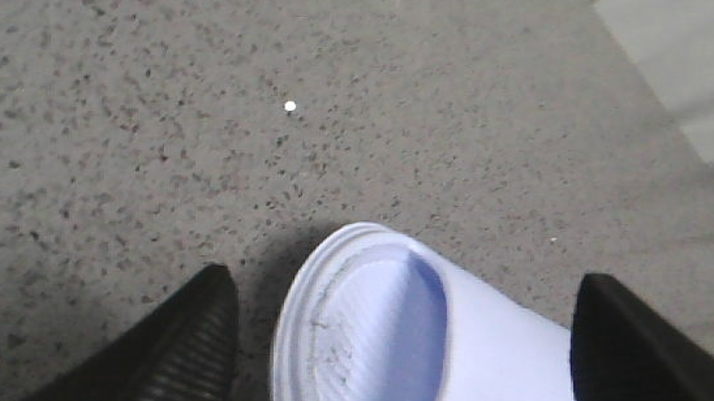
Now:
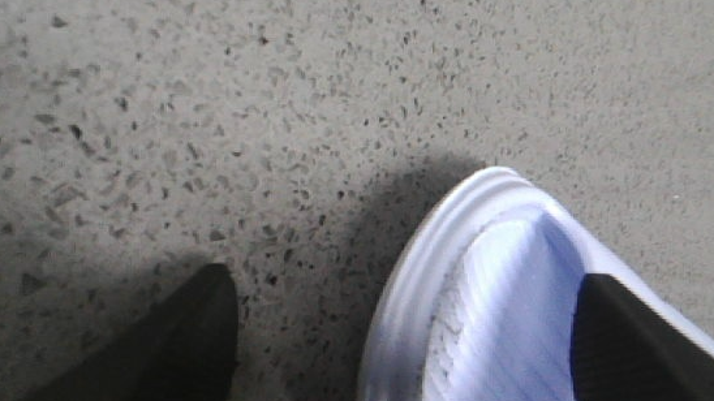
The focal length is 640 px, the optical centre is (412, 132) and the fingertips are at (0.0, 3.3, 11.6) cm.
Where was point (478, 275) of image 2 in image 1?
[360, 303]
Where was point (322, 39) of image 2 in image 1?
[210, 151]
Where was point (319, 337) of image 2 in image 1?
[241, 371]
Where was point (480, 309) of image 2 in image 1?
[368, 332]
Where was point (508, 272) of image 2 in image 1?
[390, 302]
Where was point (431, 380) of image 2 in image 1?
[329, 381]
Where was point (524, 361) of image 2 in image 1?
[418, 373]
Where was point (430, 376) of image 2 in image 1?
[326, 377]
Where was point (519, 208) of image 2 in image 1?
[382, 248]
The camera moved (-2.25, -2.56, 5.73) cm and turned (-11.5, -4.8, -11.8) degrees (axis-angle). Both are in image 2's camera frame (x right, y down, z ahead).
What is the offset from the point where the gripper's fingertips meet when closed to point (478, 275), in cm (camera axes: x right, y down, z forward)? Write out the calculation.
In image 1: (360, 303)
Lens distortion: small
Corrected for the turn = (360, 303) rotated by (11.5, 4.8, 11.8) degrees = (395, 163)
Parallax in y = 163 - 275 = -112 px
Pixels from centre = 163 - 132 = 31 px
Depth = (focal length * move down - pixels from centre * move ahead) / parallax = (640 * (-2.56) - 31 * 5.73) / (-112) = (-1638.4 - 177.63) / (-112) = -1816.03 / (-112) = 16.2 cm
Right of the camera = (x - centre x) * depth / focal length = (478 - 412) * 16.2 / 640 = 1.7 cm
Down from the camera = (y - centre y) * depth / focal length = (275 - 132) * 16.2 / 640 = 3.6 cm
Offset = (right, down, depth) - fingertips = (1.7, 3.6, 16.2) - (0.0, 3.3, 11.6) = (1.7, 0.3, 4.6) cm
Between the fingers? no
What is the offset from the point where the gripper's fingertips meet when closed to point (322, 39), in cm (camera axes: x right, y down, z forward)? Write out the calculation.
In image 1: (210, 151)
Lens distortion: small
Corrected for the turn = (210, 151) rotated by (11.5, 4.8, 11.8) degrees = (278, -13)
Parallax in y = -13 - 39 = -52 px
Pixels from centre = -13 - 132 = -145 px
Depth = (focal length * move down - pixels from centre * move ahead) / parallax = (640 * (-2.56) - (-145) * 5.73) / (-52) = (-1638.4 - (-830.85)) / (-52) = -807.55 / (-52) = 15.5 cm
Right of the camera = (x - centre x) * depth / focal length = (322 - 412) * 15.5 / 640 = -2.2 cm
Down from the camera = (y - centre y) * depth / focal length = (39 - 132) * 15.5 / 640 = -2.3 cm
Offset = (right, down, depth) - fingertips = (-2.2, -2.3, 15.5) - (0.0, 3.3, 11.6) = (-2.2, -5.6, 3.9) cm
Between the fingers? no
